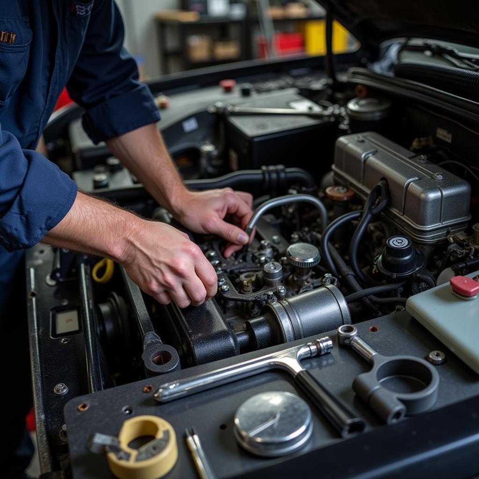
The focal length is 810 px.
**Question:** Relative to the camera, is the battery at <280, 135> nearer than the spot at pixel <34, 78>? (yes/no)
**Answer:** no

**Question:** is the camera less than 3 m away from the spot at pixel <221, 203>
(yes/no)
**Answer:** yes

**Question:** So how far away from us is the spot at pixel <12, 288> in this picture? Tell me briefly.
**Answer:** Approximately 1.63 m.

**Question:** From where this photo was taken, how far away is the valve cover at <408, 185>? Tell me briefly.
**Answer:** Close to 1.30 m.

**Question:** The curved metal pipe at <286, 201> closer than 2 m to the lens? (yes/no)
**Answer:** yes

